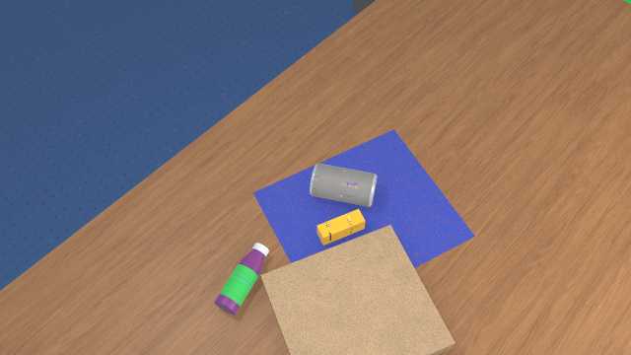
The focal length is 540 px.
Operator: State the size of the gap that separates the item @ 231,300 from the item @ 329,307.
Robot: 0.6 cm
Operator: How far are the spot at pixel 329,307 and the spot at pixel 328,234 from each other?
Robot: 13.8 cm
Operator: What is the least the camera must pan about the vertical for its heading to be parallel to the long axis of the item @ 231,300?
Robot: 29 degrees
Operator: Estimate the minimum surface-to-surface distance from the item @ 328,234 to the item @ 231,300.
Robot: 9.9 cm
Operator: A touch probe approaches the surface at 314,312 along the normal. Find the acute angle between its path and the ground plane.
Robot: 90 degrees
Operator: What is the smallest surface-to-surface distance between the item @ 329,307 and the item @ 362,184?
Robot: 5.4 cm
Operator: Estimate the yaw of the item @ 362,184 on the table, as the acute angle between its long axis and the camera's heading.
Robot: 74 degrees
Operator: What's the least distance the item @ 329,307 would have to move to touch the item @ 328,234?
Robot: 2.3 cm
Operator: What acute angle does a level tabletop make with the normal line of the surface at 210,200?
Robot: 90 degrees
